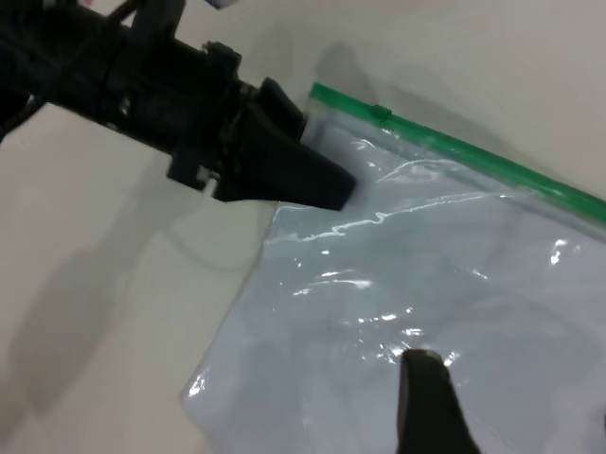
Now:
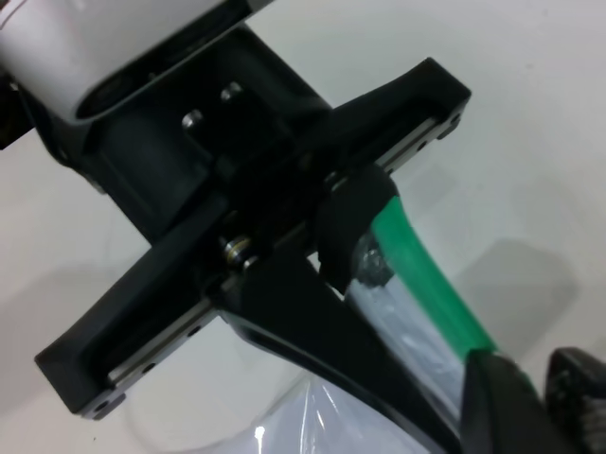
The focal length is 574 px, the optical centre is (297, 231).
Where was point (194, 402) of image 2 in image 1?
[225, 295]
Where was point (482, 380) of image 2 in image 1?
on the gripper
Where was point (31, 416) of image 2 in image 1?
[109, 366]
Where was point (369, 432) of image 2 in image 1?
[346, 250]
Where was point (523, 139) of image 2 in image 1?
[370, 26]
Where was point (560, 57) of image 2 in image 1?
out of view
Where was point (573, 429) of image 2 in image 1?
on the gripper
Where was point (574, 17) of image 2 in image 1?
out of view
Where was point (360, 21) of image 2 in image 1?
out of view
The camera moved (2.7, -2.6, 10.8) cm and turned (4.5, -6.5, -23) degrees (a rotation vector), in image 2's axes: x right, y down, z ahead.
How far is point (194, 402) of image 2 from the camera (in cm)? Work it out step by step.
Same point in image 1: (225, 295)
Lens distortion: small
Corrected for the turn = (225, 295) rotated by (-4.5, 6.5, 23) degrees = (260, 319)
Shift in y = 319 − 402 = -83 px
Pixels from centre = 319 − 231 = 88 px
Depth = (focal length × move down − pixels from centre × move ahead) / shift = (574 × (-2.6) − 88 × 10.8) / (-83) = (-1492.4 − 950.4) / (-83) = -2442.8 / (-83) = 29.4 cm
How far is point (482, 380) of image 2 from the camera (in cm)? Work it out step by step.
Same point in image 1: it moves with the camera, so can't triangulate
Estimated depth ≈ 11.1 cm
